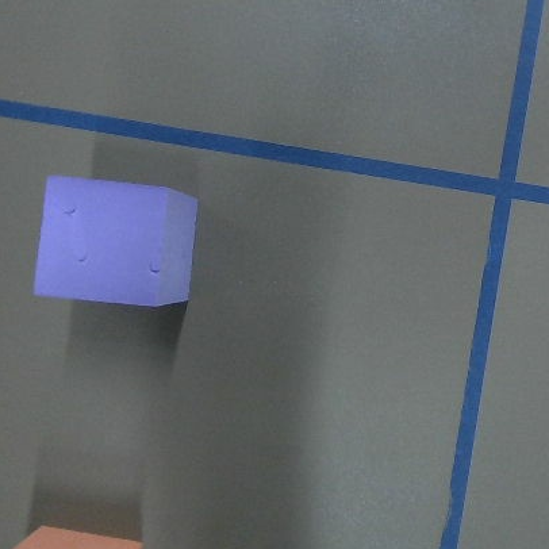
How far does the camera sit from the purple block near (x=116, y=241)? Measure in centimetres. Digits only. 31
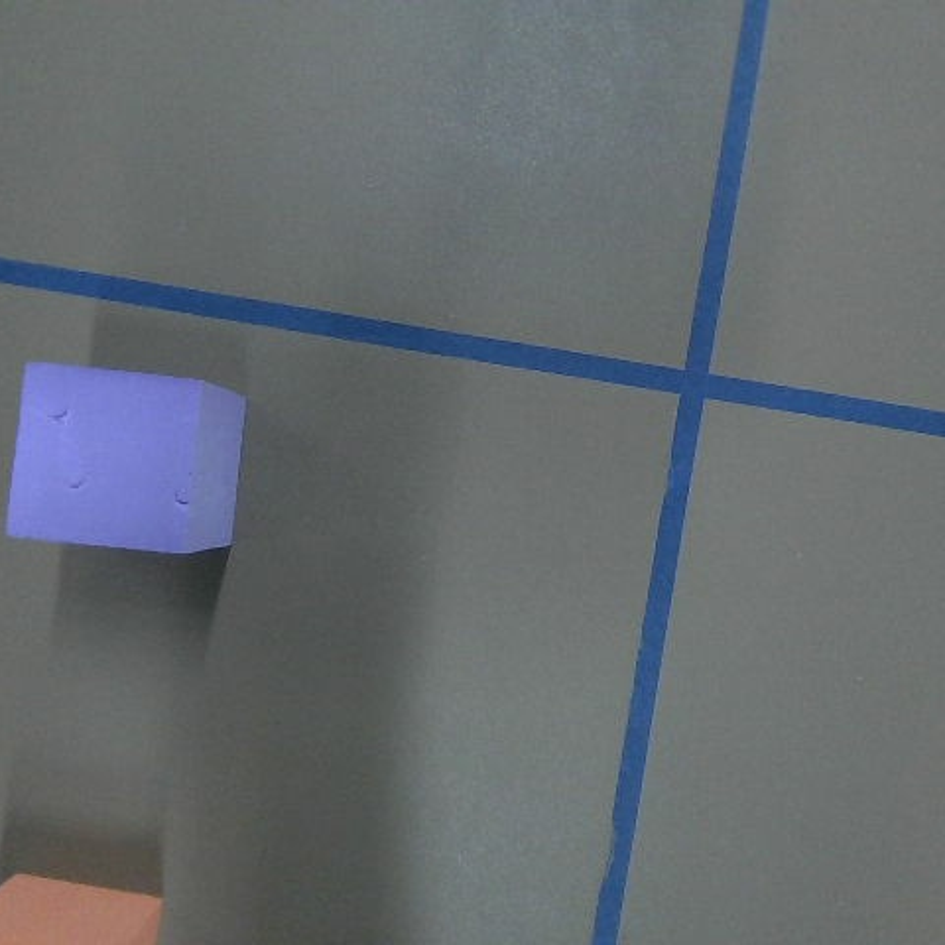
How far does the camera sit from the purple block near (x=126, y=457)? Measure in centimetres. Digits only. 31
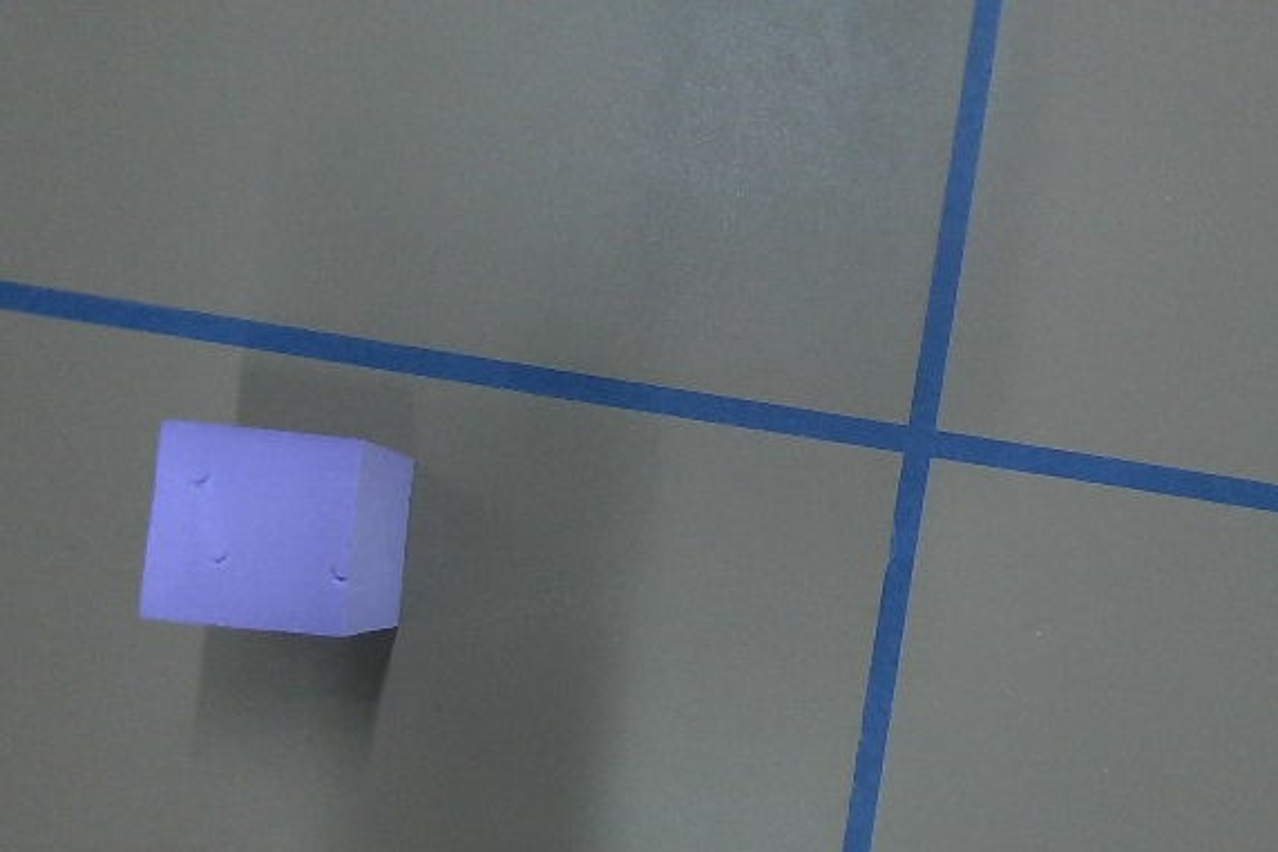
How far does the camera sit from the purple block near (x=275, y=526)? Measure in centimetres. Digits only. 31
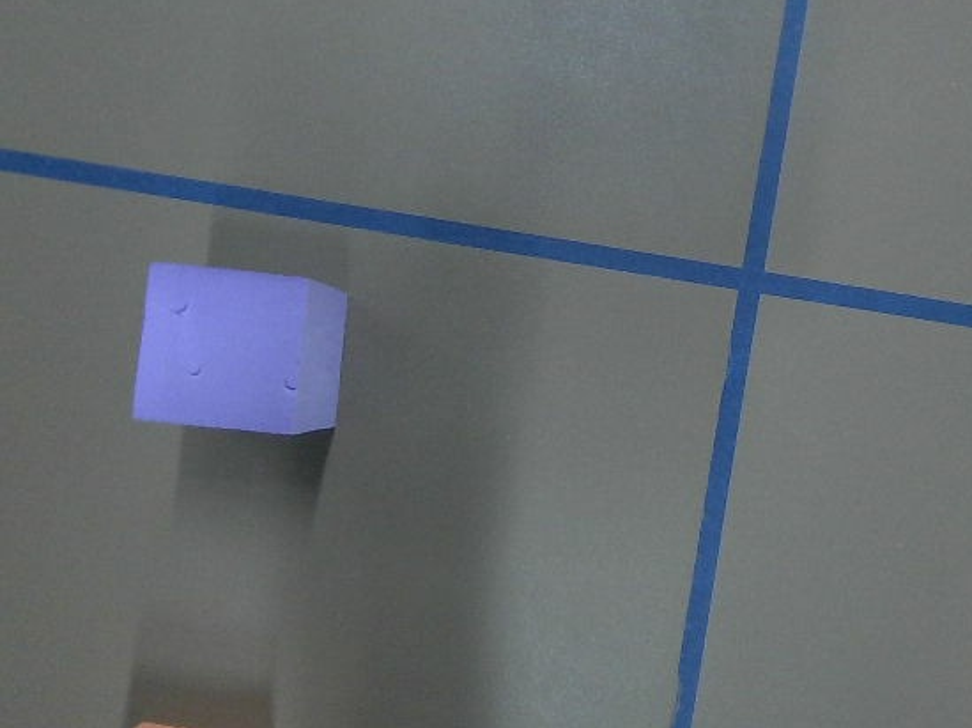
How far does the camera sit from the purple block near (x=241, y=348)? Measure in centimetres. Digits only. 31
